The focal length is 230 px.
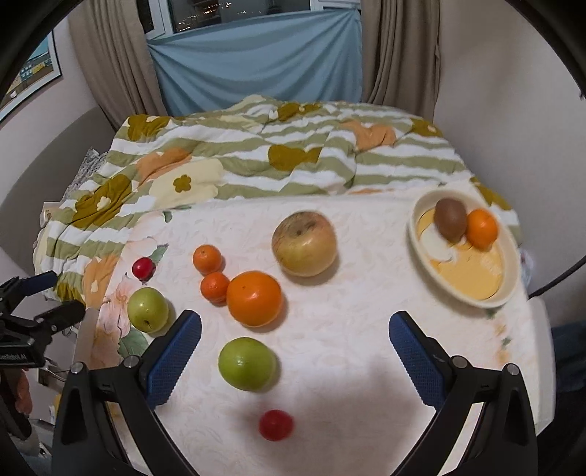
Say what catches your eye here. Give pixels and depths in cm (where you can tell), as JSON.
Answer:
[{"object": "kiwi", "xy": [451, 219], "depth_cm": 25.0}, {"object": "mandarin", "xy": [482, 228], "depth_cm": 23.1}, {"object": "bowl", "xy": [509, 289]}, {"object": "tablecloth", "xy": [348, 330], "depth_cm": 22.3}]

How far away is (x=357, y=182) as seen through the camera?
0.639 metres

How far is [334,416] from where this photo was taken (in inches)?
6.79

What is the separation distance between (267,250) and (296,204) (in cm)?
9.1

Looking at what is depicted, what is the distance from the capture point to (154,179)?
2.232ft

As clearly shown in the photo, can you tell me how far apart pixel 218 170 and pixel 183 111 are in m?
1.031

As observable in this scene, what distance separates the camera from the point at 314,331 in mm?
226

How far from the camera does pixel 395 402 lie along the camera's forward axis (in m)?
0.171

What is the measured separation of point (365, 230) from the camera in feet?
0.974

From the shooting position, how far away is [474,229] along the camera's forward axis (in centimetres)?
24.1

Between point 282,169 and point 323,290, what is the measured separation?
521 mm

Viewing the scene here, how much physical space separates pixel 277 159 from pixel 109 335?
641 mm

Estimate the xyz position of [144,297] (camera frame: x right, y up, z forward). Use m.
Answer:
(-0.170, -0.053, 0.212)

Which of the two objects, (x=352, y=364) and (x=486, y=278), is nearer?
(x=352, y=364)

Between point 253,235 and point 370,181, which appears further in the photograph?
point 370,181

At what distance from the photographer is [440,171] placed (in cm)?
64.2

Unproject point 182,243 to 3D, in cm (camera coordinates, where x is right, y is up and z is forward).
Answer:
(-16.8, 1.1, 31.1)

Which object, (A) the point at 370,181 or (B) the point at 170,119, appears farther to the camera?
(B) the point at 170,119
